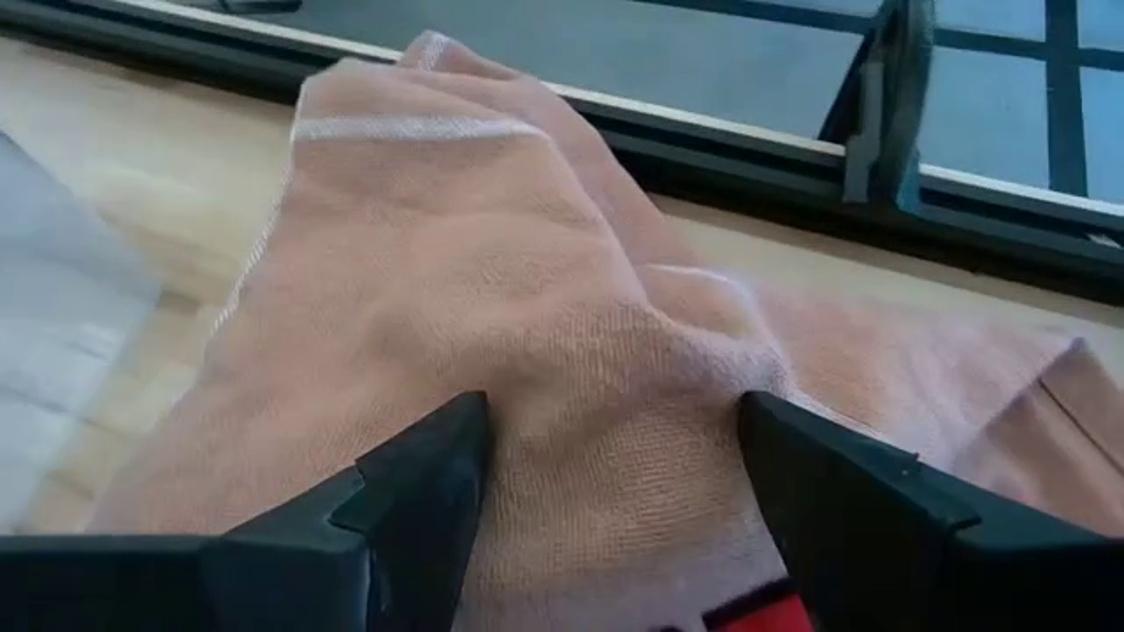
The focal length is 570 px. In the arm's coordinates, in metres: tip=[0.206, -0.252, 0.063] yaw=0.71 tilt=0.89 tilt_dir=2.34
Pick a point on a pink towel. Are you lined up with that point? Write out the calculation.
Pink towel: at (525, 301)
Where the gripper would land, going straight down: (622, 415)
Error right in the picture ≈ -0.019 m
Error up in the picture ≈ 0.023 m
Picture right, in the arm's axes = (cos(yaw), sin(yaw)) = (cos(0.71), sin(0.71)) = (0.758, 0.652)
Picture up, in the arm's axes = (-sin(yaw), cos(yaw)) = (-0.652, 0.758)
Move = error right * picture right + error up * picture up = -0.019 * (0.758, 0.652) + 0.023 * (-0.652, 0.758) = (-0.029, 0.005) m
Goal = tip + move = (0.206, -0.252) + (-0.029, 0.005) = (0.177, -0.247) m
Distance to move = sqrt((-0.029)^2 + 0.005^2) = 0.029 m
Lined up (within 0.02 m)? 0.029 >= 0.02, so no
